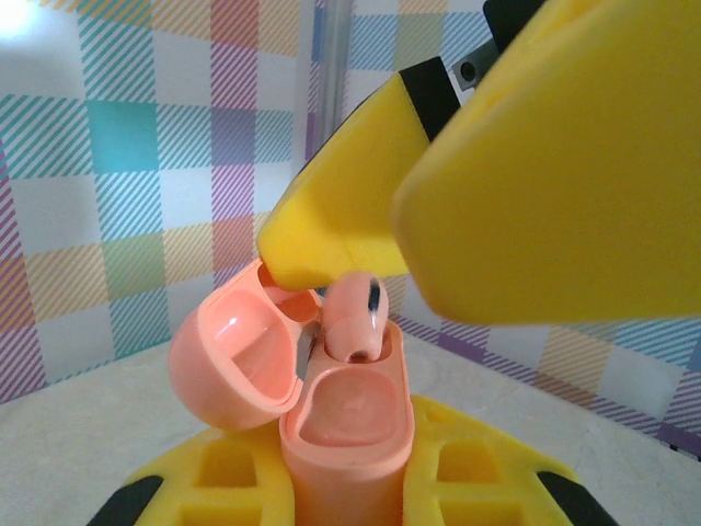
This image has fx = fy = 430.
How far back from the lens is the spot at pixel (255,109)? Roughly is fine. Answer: Looks like 0.70 meters.
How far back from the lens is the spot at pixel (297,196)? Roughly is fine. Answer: Looks like 0.10 meters.
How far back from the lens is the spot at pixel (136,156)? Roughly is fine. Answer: Looks like 0.57 meters.
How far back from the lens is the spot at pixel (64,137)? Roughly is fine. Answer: Looks like 0.49 meters.
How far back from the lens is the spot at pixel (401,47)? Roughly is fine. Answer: Looks like 0.72 meters.
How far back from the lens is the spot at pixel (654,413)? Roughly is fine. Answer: Looks like 0.61 meters.
